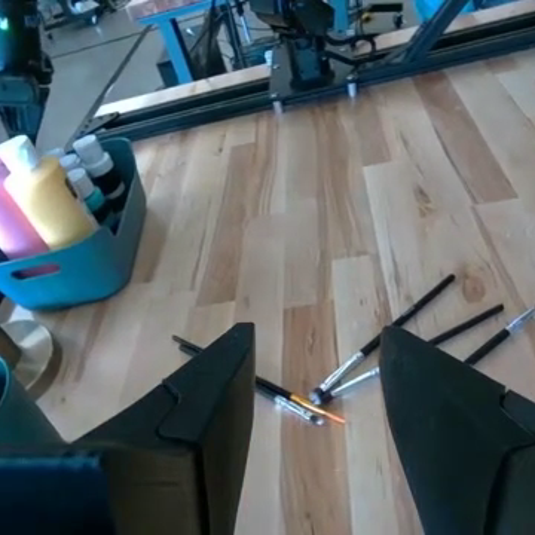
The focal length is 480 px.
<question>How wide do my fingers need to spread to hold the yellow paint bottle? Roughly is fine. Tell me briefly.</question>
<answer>About 2 inches, judging by the image.</answer>
